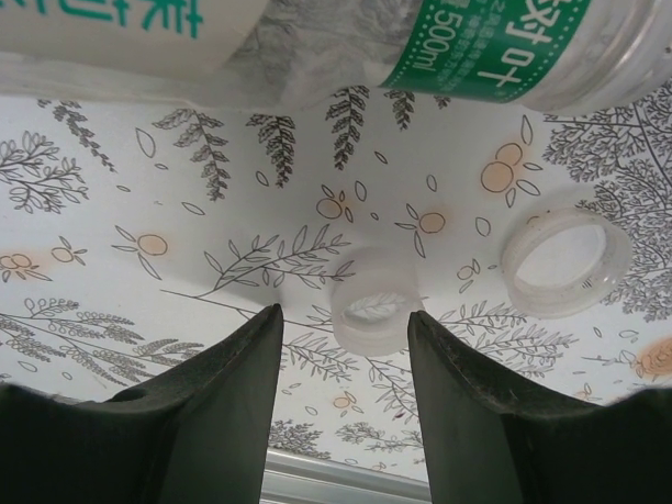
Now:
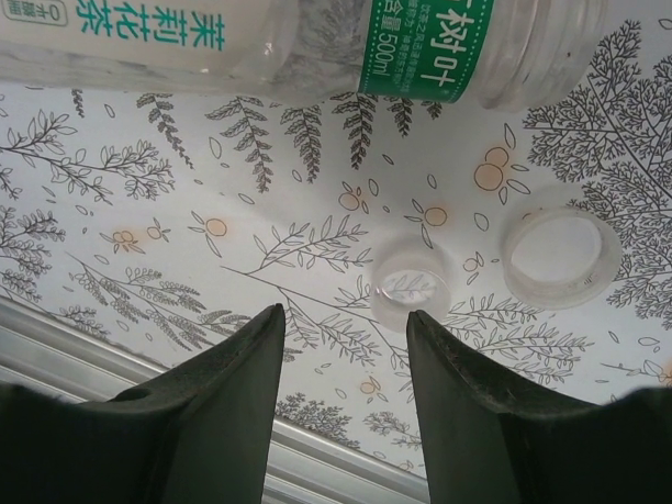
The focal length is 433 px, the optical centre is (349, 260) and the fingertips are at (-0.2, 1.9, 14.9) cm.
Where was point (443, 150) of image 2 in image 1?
[448, 147]
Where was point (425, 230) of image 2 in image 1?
[418, 238]
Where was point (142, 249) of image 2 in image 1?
[46, 276]
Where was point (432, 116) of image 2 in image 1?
[439, 105]
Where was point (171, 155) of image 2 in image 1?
[80, 153]
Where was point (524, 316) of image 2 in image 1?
[514, 320]
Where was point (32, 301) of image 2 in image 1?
out of view
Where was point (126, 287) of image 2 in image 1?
[28, 322]
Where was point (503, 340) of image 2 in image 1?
[490, 345]
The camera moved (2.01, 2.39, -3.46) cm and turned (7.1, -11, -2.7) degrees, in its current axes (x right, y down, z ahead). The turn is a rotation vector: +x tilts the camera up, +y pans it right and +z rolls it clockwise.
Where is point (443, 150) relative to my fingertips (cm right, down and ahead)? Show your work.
Same point in image 1: (448, 147)
Lens distortion: small
Corrected for the turn = (448, 147) rotated by (-7.1, 11, 2.7) degrees = (541, 204)
Disparity in x = 541 - 443 = 98 px
Pixels from centre = 541 - 349 = 192 px
Depth = (focal length × move right - pixels from centre × move ahead) / disparity = (433 × 2.01 - 192 × (-3.46)) / 98 = (870.33 - (-664.32)) / 98 = 1534.65 / 98 = 15.7 cm
Right of the camera = (x - centre x) × depth / focal length = (443 - 349) × 15.7 / 433 = 3.4 cm
Down from the camera = (y - centre y) × depth / focal length = (150 - 260) × 15.7 / 433 = -4.0 cm
From the fingertips = (right, down, depth) - fingertips = (3.4, -4.0, 15.7) - (-0.2, 1.9, 14.9) = (3.6, -5.9, 0.8) cm
Is that point where the fingertips would close? no
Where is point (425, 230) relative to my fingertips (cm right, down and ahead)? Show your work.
Same point in image 1: (418, 238)
Lens distortion: small
Corrected for the turn = (418, 238) rotated by (-7.1, 11, 2.7) degrees = (507, 298)
Disparity in x = 507 - 425 = 82 px
Pixels from centre = 507 - 349 = 158 px
Depth = (focal length × move right - pixels from centre × move ahead) / disparity = (433 × 2.01 - 158 × (-3.46)) / 82 = (870.33 - (-546.68)) / 82 = 1417.01 / 82 = 17.3 cm
Right of the camera = (x - centre x) × depth / focal length = (425 - 349) × 17.3 / 433 = 3.0 cm
Down from the camera = (y - centre y) × depth / focal length = (230 - 260) × 17.3 / 433 = -1.2 cm
From the fingertips = (right, down, depth) - fingertips = (3.0, -1.2, 17.3) - (-0.2, 1.9, 14.9) = (3.2, -3.1, 2.4) cm
Is that point where the fingertips would close? no
